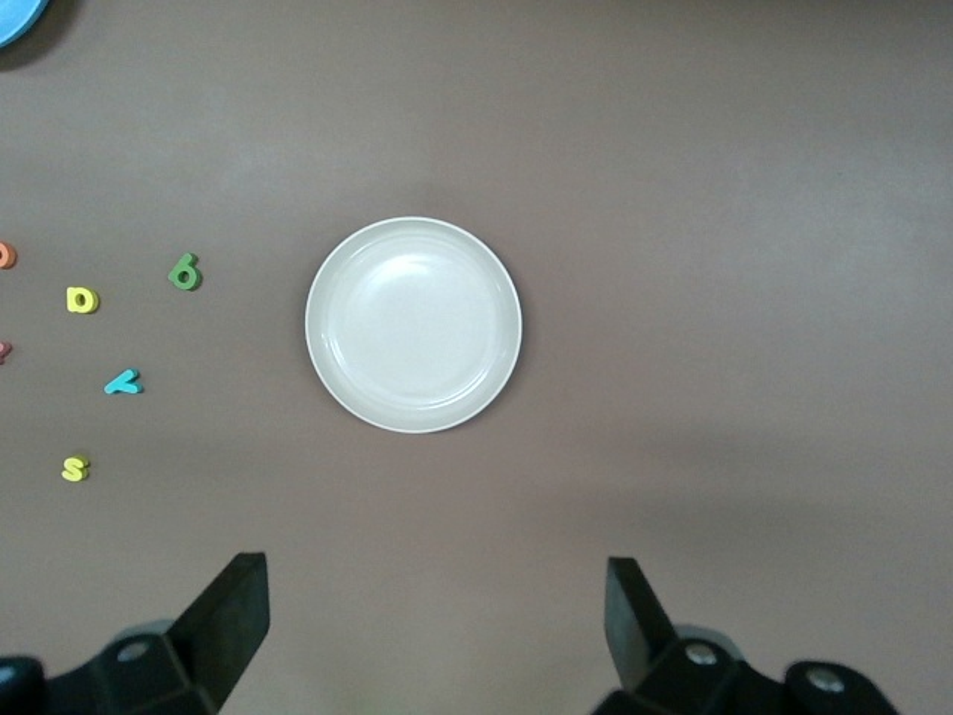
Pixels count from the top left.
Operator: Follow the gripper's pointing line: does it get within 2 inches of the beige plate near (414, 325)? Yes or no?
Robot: no
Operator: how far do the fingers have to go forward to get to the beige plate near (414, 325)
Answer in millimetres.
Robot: 393 millimetres
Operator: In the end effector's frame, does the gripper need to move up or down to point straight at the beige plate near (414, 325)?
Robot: up
